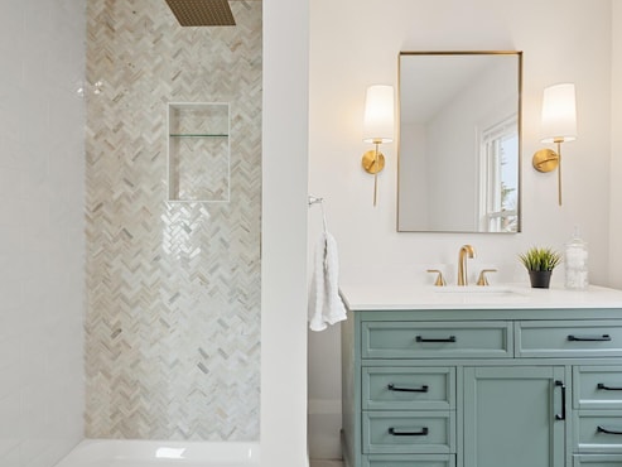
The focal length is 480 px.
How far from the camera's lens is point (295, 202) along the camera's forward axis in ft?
4.77

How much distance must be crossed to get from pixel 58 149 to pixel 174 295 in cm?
86

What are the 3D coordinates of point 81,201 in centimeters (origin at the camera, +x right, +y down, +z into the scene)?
(-112, -16, 229)

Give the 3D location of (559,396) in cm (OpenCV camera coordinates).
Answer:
(99, 65, 194)

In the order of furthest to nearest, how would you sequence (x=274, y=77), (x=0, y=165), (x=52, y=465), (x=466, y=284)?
(x=466, y=284), (x=52, y=465), (x=0, y=165), (x=274, y=77)

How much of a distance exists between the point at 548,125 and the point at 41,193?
8.04 ft

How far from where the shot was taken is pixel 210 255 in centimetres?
235

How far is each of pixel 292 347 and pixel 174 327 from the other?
108cm

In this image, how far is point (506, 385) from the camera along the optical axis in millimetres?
1953

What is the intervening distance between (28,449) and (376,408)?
56.1 inches

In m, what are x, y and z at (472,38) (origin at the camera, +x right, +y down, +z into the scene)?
(0.86, -1.04, 2.60)

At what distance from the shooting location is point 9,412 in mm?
1766

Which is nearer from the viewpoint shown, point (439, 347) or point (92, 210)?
point (439, 347)

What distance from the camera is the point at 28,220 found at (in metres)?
1.89

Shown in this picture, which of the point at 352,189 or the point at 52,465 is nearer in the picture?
the point at 52,465

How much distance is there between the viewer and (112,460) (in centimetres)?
227

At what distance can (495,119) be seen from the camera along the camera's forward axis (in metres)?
2.59

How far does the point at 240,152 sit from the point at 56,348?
124cm

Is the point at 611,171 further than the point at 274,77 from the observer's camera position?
Yes

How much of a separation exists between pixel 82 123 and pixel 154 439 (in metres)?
1.60

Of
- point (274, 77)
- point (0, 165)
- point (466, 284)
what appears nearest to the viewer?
point (274, 77)

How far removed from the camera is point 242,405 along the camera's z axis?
2.35 meters

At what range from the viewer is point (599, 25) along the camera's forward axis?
103 inches
